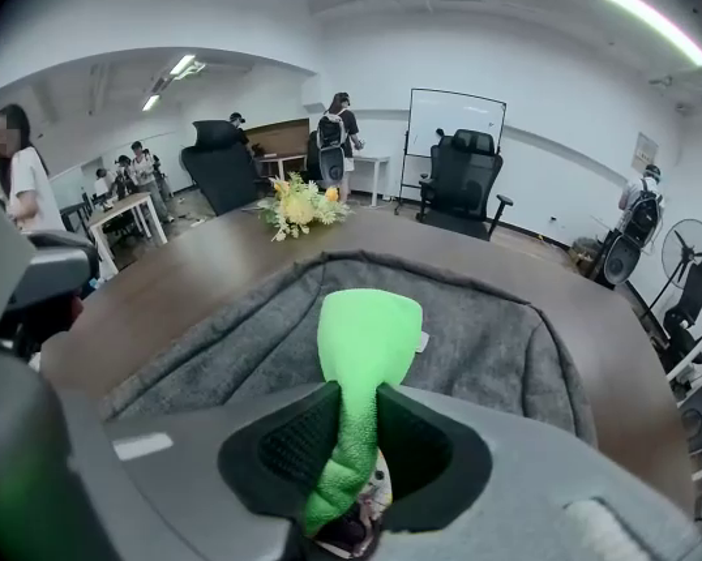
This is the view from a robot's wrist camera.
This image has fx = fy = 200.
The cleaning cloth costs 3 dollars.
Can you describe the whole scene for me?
In the foreground, a gripper pinches a green fuzzy item over a brown table with a dark grey fabric item spread across it and a bunch of yellow flowers near the far edge. Behind the table are black office chairs, a whiteboard on a stand and white walls. Several people are standing around the room, some of them wearing backpacks, and there is a fan on the right.
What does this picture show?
A gripper holds a bright green piece of soft fabric above a brown table in an office-like room with several people in the background.
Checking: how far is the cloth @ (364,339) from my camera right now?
The cloth @ (364,339) sits about 111 mm away.
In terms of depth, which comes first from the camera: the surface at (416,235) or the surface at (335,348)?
I'd say the surface at (335,348).
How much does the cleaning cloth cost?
The cleaning cloth costs 3 dollars.
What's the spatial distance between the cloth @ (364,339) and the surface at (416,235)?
~365 mm
